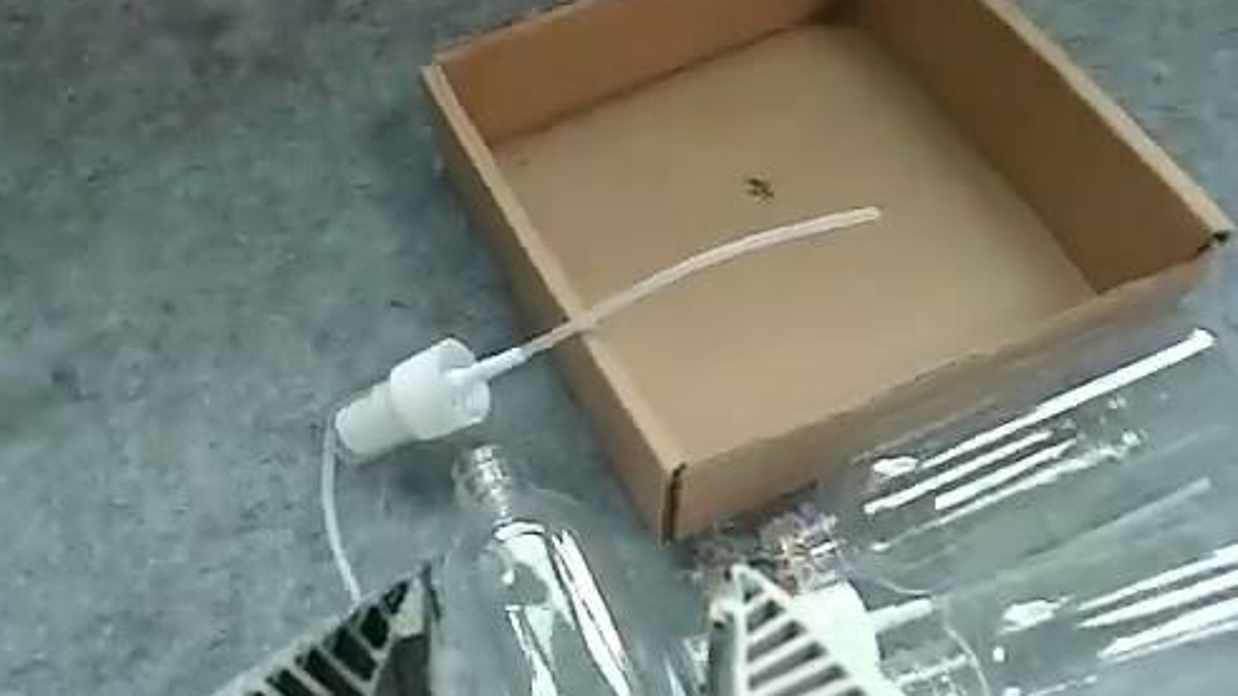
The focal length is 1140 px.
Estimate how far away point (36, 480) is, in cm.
31.8
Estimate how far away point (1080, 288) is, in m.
0.312
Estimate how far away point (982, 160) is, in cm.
33.5
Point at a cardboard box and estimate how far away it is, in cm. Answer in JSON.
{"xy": [548, 306], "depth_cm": 29.2}
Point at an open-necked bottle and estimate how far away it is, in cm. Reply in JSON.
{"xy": [548, 641], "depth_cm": 28.1}
